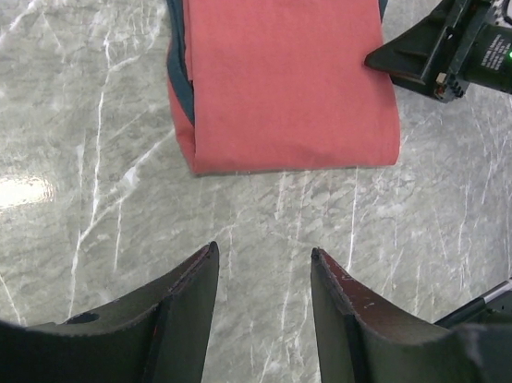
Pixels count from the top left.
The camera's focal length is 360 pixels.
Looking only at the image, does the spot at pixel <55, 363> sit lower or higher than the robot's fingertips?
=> Lower
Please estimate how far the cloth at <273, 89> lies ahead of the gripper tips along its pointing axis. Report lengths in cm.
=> Approx. 24.0 centimetres
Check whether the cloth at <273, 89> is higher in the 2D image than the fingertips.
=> Yes
